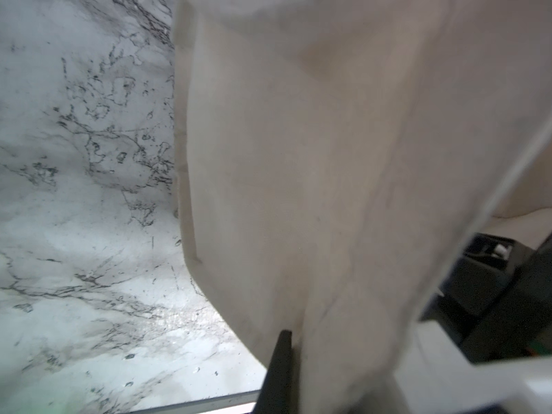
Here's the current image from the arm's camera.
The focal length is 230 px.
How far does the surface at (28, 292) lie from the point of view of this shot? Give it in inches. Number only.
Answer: 7.2
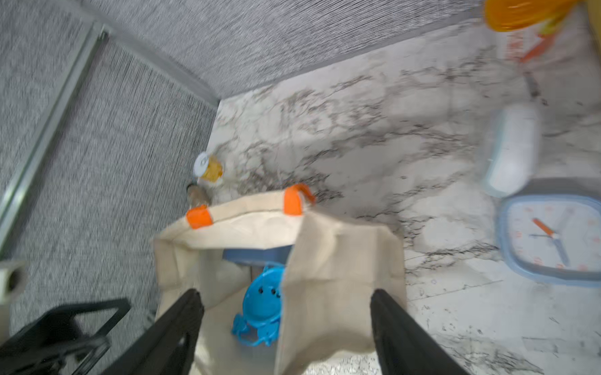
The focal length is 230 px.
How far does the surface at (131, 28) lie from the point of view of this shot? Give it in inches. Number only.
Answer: 22.9
